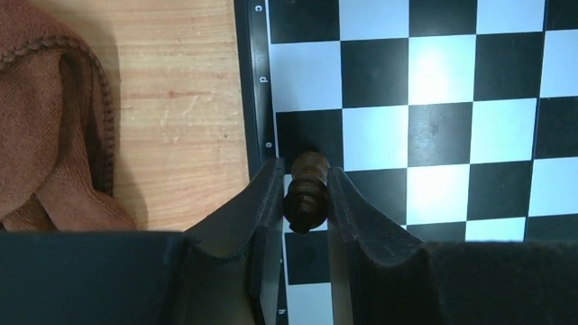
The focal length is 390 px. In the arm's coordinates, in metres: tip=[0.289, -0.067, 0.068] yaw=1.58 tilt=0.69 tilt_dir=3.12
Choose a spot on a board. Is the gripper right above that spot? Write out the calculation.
Board: pixel (462, 30)
Spot straight below the gripper: (305, 161)
Offset right in the image ~ 0.072 m
Offset up in the image ~ 0.057 m
Image right, in the arm's axes = (cos(yaw), sin(yaw)) = (cos(1.58), sin(1.58)) = (-0.009, 1.000)
Image up, in the arm's axes = (-sin(yaw), cos(yaw)) = (-1.000, -0.009)
Move = offset right * image right + offset up * image up = 0.072 * (-0.009, 1.000) + 0.057 * (-1.000, -0.009) = (-0.058, 0.071) m
Target = tip + move = (0.289, -0.067) + (-0.058, 0.071) = (0.231, 0.004) m
Distance to move = sqrt((-0.058)**2 + 0.071**2) = 0.092 m
Lined up (within 0.02 m)? 0.092 >= 0.02, so no
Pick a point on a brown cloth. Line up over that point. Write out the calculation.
Brown cloth: pixel (15, 99)
Spot straight below the gripper: (305, 161)
Offset right in the image ~ -0.120 m
Offset up in the image ~ 0.024 m
Image right, in the arm's axes = (cos(yaw), sin(yaw)) = (cos(1.58), sin(1.58)) = (-0.009, 1.000)
Image up, in the arm's axes = (-sin(yaw), cos(yaw)) = (-1.000, -0.009)
Move = offset right * image right + offset up * image up = -0.120 * (-0.009, 1.000) + 0.024 * (-1.000, -0.009) = (-0.023, -0.120) m
Target = tip + move = (0.289, -0.067) + (-0.023, -0.120) = (0.266, -0.187) m
Distance to move = sqrt((-0.023)**2 + (-0.120)**2) = 0.122 m
Lined up before the move (within 0.02 m)? 0.122 >= 0.02, so no
